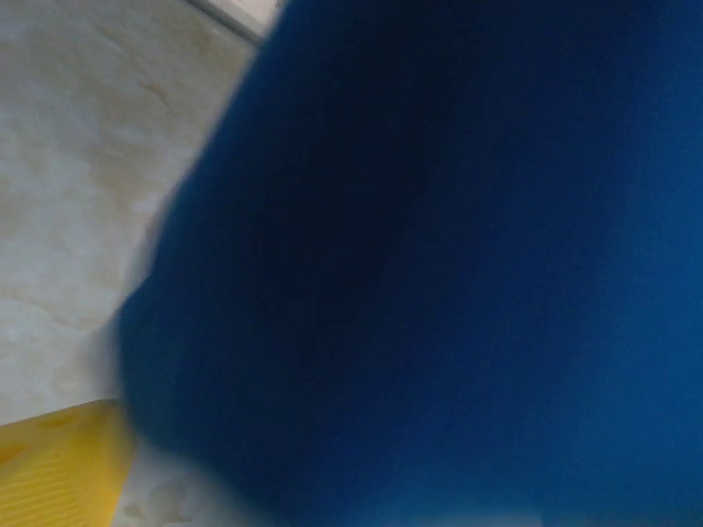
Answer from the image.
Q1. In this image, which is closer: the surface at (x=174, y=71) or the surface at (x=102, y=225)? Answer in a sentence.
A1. The surface at (x=102, y=225) is nearer.

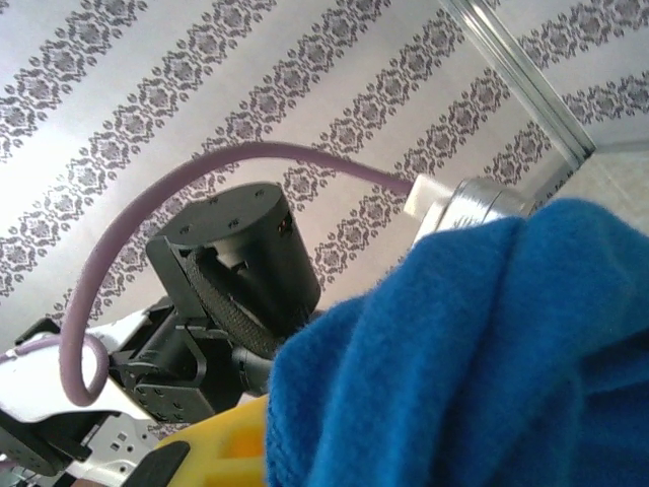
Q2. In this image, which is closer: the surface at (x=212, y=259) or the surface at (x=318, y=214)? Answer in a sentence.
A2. The surface at (x=212, y=259) is nearer.

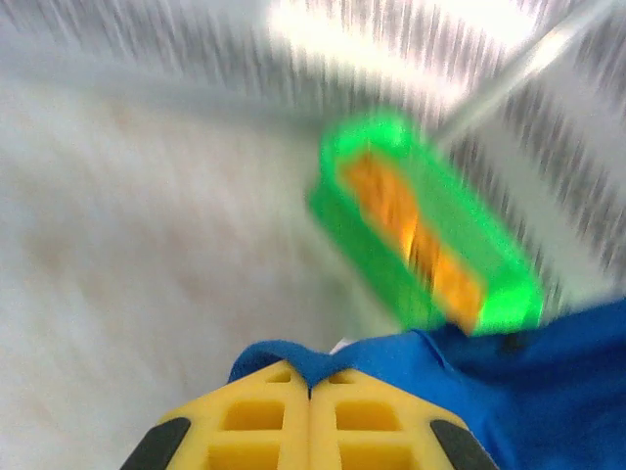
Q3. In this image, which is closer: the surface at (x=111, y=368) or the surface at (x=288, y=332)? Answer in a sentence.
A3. The surface at (x=111, y=368) is nearer.

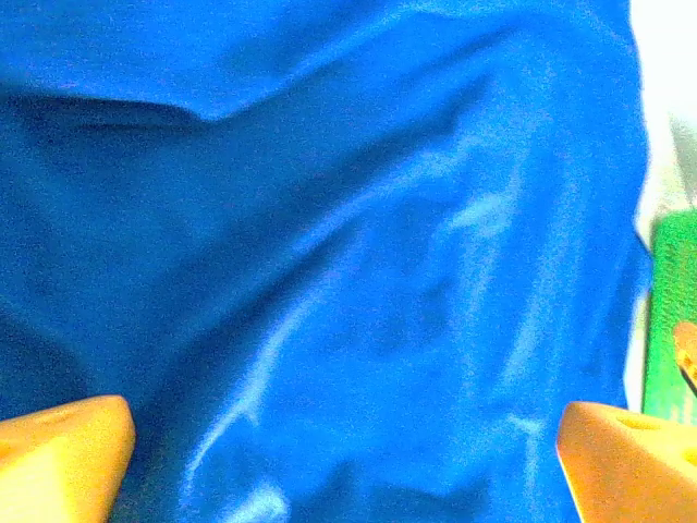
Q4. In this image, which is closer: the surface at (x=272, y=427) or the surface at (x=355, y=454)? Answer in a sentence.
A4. The surface at (x=272, y=427) is nearer.

